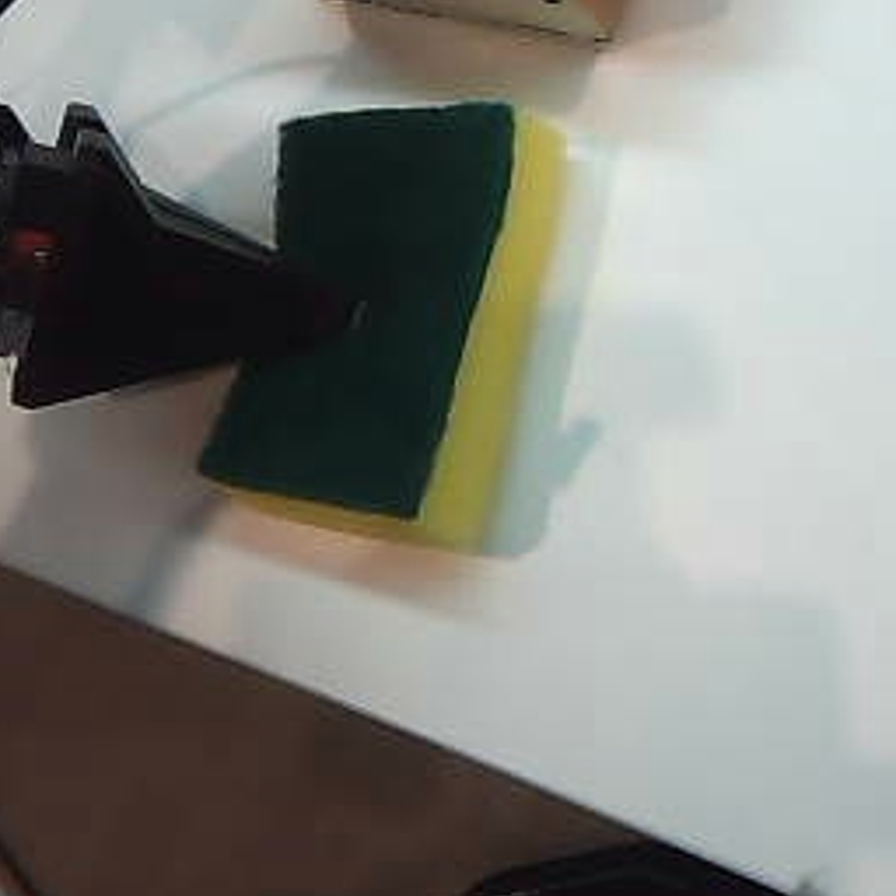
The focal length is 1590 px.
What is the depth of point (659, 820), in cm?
34.6
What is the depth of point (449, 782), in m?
1.26
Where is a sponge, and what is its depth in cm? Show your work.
Position in the image: (425, 211)
Edges: (336, 528), (433, 108)
Size in pixels = √((433 − 336)² + (528 − 108)²) = 431 px
Physical size ≈ 10.4 cm
Distance from the camera = focal length × physical size ÷ size in pixels = 1590 × 10.4 ÷ 431 = 38.4 cm
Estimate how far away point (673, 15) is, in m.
0.40
